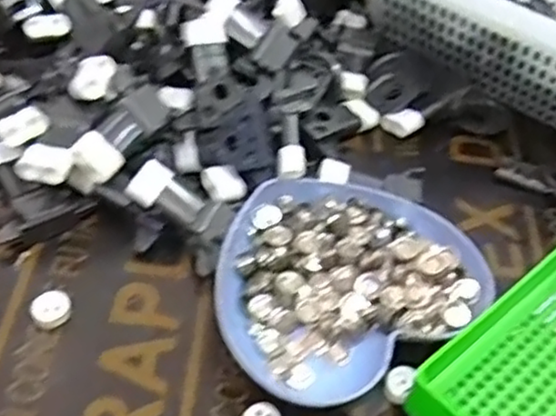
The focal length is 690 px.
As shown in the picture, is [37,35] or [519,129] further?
[519,129]

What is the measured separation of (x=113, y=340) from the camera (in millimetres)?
352

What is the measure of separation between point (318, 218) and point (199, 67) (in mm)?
117

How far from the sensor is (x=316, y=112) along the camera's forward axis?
1.488ft

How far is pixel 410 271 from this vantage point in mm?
378

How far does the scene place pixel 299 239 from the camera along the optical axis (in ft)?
1.262

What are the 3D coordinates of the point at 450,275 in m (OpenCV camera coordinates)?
(0.097, 0.038, 0.385)

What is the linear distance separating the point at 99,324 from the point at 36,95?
0.496ft

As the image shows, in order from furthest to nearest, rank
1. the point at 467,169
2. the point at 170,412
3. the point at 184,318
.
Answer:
the point at 467,169, the point at 184,318, the point at 170,412

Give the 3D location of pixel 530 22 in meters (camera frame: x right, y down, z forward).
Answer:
(0.148, -0.109, 0.406)

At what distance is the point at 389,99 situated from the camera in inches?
19.26

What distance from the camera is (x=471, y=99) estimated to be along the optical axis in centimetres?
47.0

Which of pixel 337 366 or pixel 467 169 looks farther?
pixel 467 169

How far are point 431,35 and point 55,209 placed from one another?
28.1 centimetres

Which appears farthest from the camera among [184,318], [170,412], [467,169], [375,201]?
[467,169]

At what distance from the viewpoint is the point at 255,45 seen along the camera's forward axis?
43.4cm

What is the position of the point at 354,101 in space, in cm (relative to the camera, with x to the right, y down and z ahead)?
(5.3, -7.4, 47.7)

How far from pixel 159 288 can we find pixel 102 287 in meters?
0.032

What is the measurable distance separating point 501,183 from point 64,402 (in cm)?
30.1

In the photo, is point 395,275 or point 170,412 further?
point 395,275

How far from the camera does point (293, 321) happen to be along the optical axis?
360mm

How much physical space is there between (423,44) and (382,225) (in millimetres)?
173

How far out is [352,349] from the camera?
35.8cm
